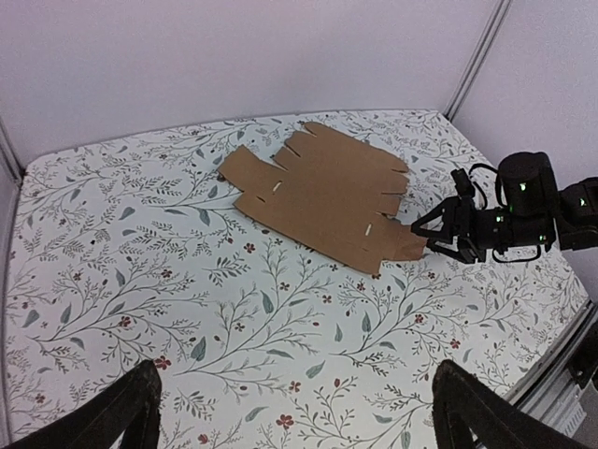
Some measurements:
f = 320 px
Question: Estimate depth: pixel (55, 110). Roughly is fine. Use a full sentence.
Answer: Pixel (55, 110) appears at a camera distance of 18 in.

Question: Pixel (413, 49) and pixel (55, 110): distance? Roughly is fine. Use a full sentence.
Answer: The straight-line distance between pixel (413, 49) and pixel (55, 110) is 32 in.

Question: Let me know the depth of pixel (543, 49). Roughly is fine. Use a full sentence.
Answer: From where the picture was taken, pixel (543, 49) is about 23 in away.

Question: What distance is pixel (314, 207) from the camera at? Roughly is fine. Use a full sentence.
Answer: Pixel (314, 207) has a depth from the camera of 21 in.

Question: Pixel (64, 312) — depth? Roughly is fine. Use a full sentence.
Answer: The image puts pixel (64, 312) at a depth of 14 in.

